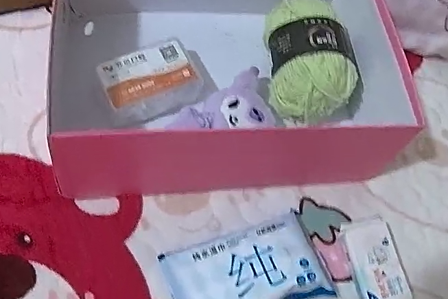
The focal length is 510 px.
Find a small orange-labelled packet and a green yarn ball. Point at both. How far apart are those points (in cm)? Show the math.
Small orange-labelled packet: pixel (147, 79), depth ≈ 42.2 cm
Green yarn ball: pixel (309, 65), depth ≈ 43.6 cm
Offset across the image ≈ 14.0 cm
Depth offset = 43.6 − 42.2 = 1.4 cm
Total distance = √(offset across the image² + depth offset²) = √(14.0² + 1.4²) = 14.1 cm
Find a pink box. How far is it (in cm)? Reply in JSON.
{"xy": [232, 161], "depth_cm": 38.7}
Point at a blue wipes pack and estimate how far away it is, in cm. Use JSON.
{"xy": [244, 282], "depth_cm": 39.1}
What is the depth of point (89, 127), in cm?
42.2
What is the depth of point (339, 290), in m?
0.43
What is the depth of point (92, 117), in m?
0.43
